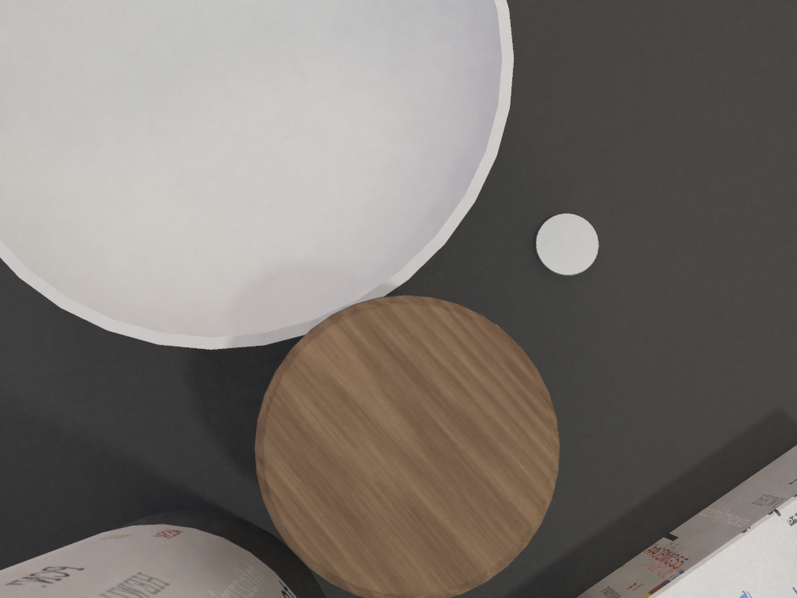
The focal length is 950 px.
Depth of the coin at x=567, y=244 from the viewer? about 0.284 m
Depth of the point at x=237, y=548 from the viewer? about 0.232 m
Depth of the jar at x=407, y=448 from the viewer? about 0.182 m
